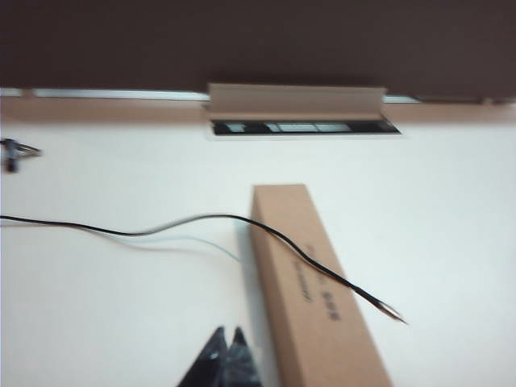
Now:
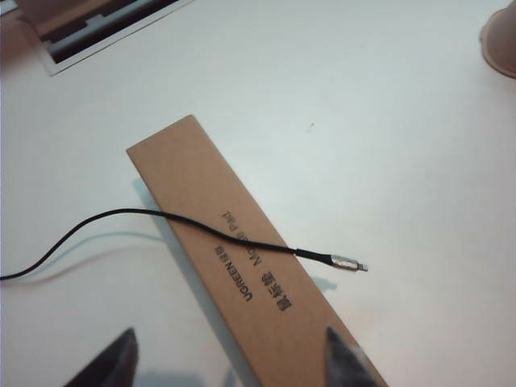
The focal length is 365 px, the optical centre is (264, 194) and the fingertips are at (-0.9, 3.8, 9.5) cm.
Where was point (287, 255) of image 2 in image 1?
[347, 287]
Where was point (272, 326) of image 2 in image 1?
[320, 326]
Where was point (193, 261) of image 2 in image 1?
[274, 264]
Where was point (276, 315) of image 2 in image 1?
[326, 321]
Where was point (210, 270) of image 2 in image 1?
[286, 273]
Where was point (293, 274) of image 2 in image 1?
[347, 301]
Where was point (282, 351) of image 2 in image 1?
[323, 345]
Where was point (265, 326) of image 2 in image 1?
[315, 324]
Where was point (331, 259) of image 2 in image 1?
[381, 303]
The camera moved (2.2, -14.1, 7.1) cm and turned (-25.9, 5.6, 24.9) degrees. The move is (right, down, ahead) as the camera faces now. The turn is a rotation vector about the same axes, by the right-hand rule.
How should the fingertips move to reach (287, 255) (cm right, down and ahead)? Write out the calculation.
Same point in image 1: (347, 287)
Lens distortion: small
Corrected for the turn = (347, 287) rotated by (25.9, -5.6, -24.9) degrees = (306, 88)
Parallax in y = 88 - 255 = -167 px
Pixels from centre = 88 - 194 = -106 px
Depth = (focal length · move down - pixels from centre · move ahead) / parallax = (365 · (-14.1) - (-106) · 7.1) / (-167) = (-5146.5 - (-752.6)) / (-167) = -4393.9 / (-167) = 26.3 cm
Right of the camera = (x - centre x) · depth / focal length = (287 - 264) · 26.3 / 365 = 1.7 cm
Down from the camera = (y - centre y) · depth / focal length = (255 - 194) · 26.3 / 365 = 4.4 cm
Offset = (right, down, depth) - fingertips = (1.7, 4.4, 26.3) - (-0.9, 3.8, 9.5) = (2.6, 0.6, 16.8) cm
Between the fingers? no
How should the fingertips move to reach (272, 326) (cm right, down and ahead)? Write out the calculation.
Same point in image 1: (320, 326)
Lens distortion: small
Corrected for the turn = (320, 326) rotated by (25.9, -5.6, -24.9) degrees = (296, 134)
Parallax in y = 134 - 326 = -192 px
Pixels from centre = 134 - 194 = -60 px
Depth = (focal length · move down - pixels from centre · move ahead) / parallax = (365 · (-14.1) - (-60) · 7.1) / (-192) = (-5146.5 - (-426)) / (-192) = -4720.5 / (-192) = 24.6 cm
Right of the camera = (x - centre x) · depth / focal length = (272 - 264) · 24.6 / 365 = 0.5 cm
Down from the camera = (y - centre y) · depth / focal length = (326 - 194) · 24.6 / 365 = 8.9 cm
Offset = (right, down, depth) - fingertips = (0.5, 8.9, 24.6) - (-0.9, 3.8, 9.5) = (1.4, 5.1, 15.1) cm
Between the fingers? no
